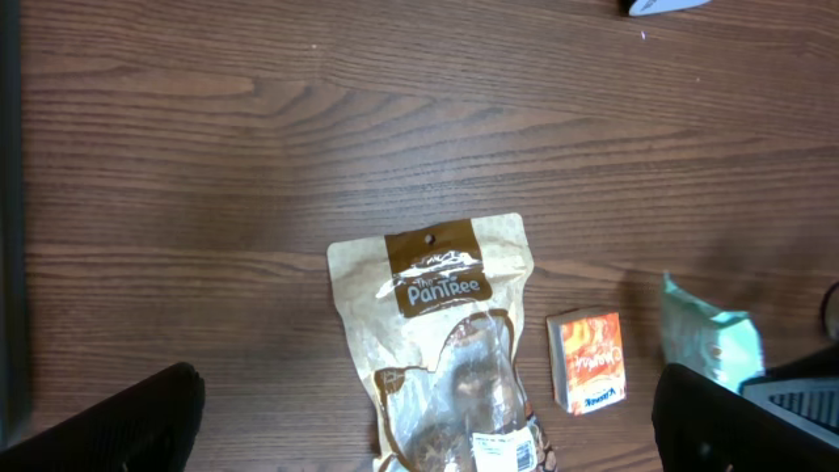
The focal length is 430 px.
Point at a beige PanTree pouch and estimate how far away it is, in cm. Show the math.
Location: (426, 282)
Endpoints: (354, 364), (517, 343)
Size in pixels = sqrt((517 - 354)**2 + (364 - 343)**2) = 164 px
Physical size ~ 12.5 cm
Distance from the camera = focal length * physical size / size in pixels = 430 * 12.5 / 164 = 32.8 cm
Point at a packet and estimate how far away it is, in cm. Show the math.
Location: (709, 334)
Endpoints: (661, 314), (762, 364)
Size in pixels = sqrt((762 - 661)**2 + (364 - 314)**2) = 113 px
Physical size ~ 8.1 cm
Distance from the camera = focal length * physical size / size in pixels = 430 * 8.1 / 113 = 30.8 cm
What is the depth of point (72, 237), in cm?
28.3
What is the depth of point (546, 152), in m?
0.34
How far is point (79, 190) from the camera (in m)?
0.28
